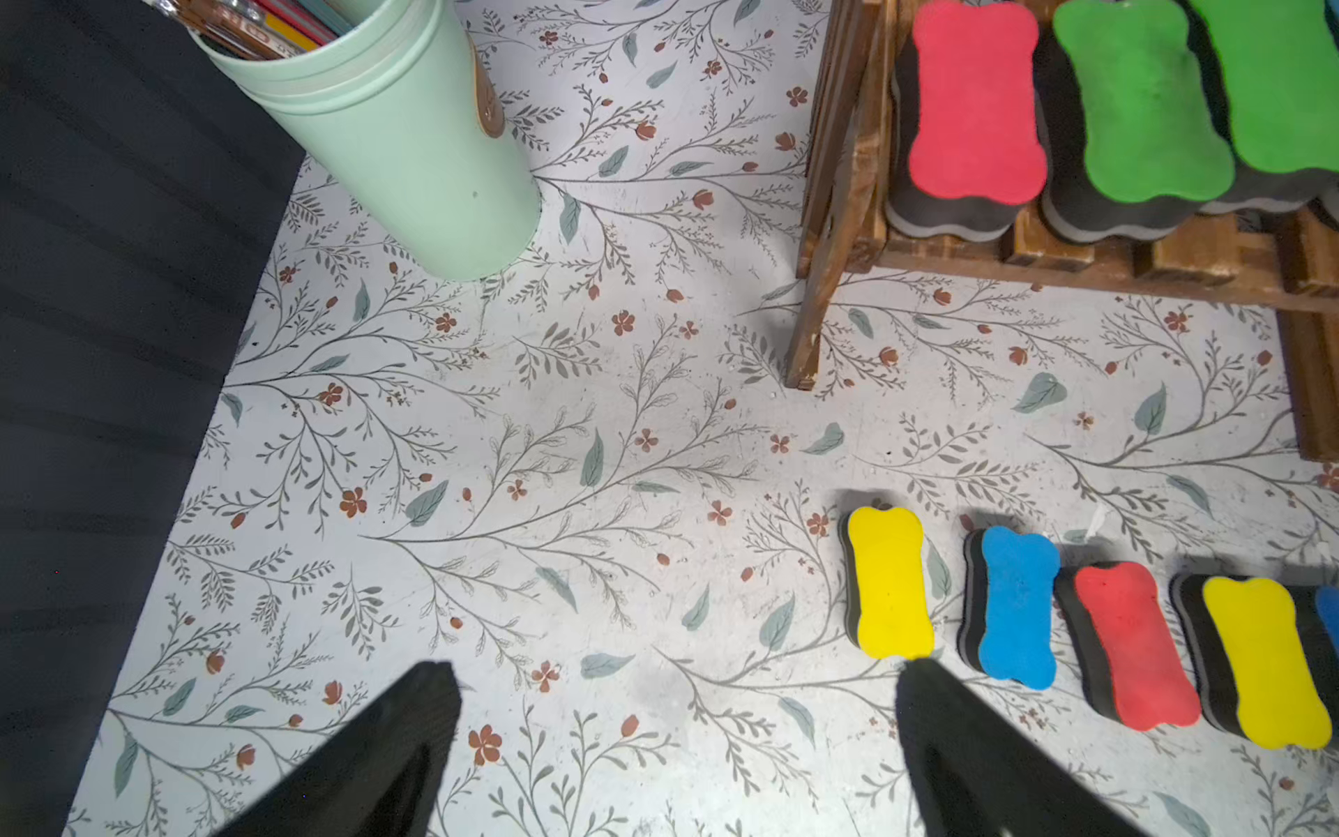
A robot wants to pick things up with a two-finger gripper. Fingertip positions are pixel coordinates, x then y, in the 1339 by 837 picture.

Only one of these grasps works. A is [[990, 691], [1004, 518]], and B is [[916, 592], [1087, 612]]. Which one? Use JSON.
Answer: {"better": "A", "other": "blocked"}

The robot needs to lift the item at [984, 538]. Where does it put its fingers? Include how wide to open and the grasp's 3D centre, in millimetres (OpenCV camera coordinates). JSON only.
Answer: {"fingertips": [[996, 695], [1004, 517]], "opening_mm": 86, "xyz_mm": [178, 93, 252]}

